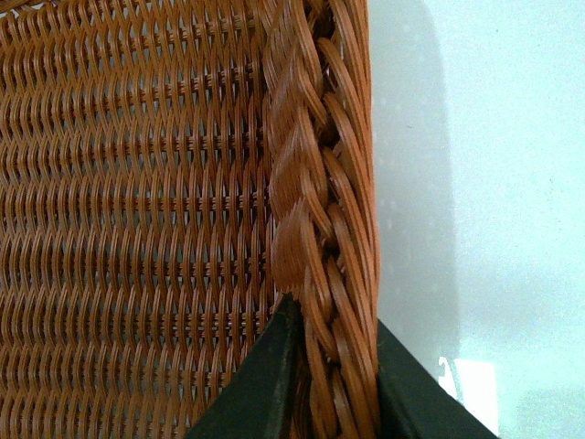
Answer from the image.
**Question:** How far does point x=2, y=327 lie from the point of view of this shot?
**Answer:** Point x=2, y=327 is at a depth of 15.1 cm.

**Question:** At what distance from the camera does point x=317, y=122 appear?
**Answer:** The camera is separated from point x=317, y=122 by 7.7 cm.

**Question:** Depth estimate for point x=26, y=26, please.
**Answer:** Seen from the camera, point x=26, y=26 lies at a depth of 16.4 cm.

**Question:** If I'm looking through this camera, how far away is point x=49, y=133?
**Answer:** From where the picture was taken, point x=49, y=133 is about 15.6 cm away.

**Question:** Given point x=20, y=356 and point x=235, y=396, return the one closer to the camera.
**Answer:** Between point x=20, y=356 and point x=235, y=396, the one more in the foreground is point x=235, y=396.

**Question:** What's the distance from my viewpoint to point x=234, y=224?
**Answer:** The distance between the camera and point x=234, y=224 comes out to 13.5 cm.

